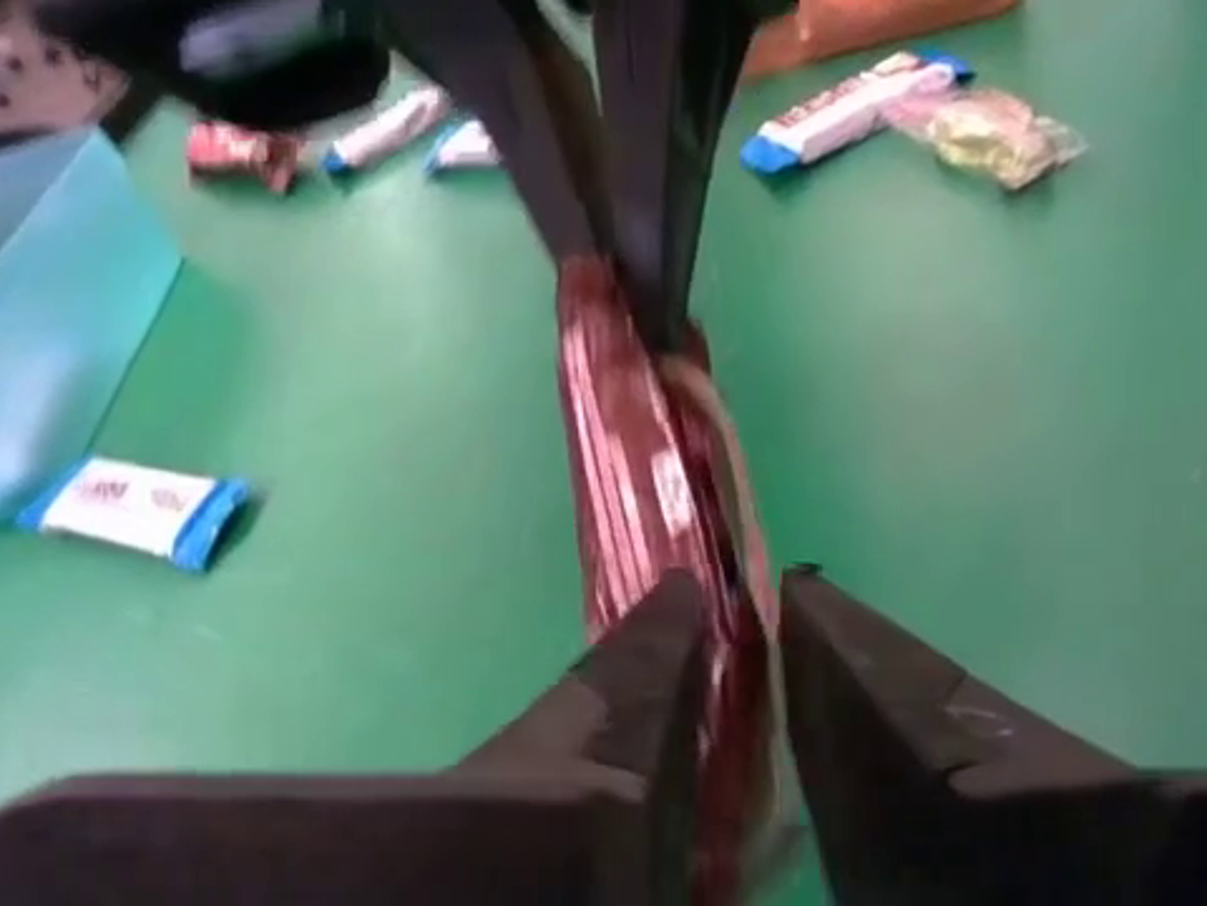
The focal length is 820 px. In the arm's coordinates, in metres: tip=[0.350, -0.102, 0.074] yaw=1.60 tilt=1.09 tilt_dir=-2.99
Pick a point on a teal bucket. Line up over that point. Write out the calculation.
Teal bucket: pixel (18, 255)
Going straight down, the gripper lands at: (741, 604)
Gap right in the image ≈ -0.269 m
Gap up in the image ≈ 0.204 m
Image right, in the arm's axes = (cos(yaw), sin(yaw)) = (cos(1.60), sin(1.60)) = (-0.029, 1.000)
Image up, in the arm's axes = (-sin(yaw), cos(yaw)) = (-1.000, -0.029)
Move = gap right × image right + gap up × image up = -0.269 × (-0.029, 1.000) + 0.204 × (-1.000, -0.029) = (-0.196, -0.275) m
New position = tip + move = (0.350, -0.102) + (-0.196, -0.275) = (0.154, -0.377) m
Distance to move = √((-0.196)² + (-0.275)²) = 0.338 m
Lined up before moving (within 0.02 m)? 0.338 ≥ 0.02, so no
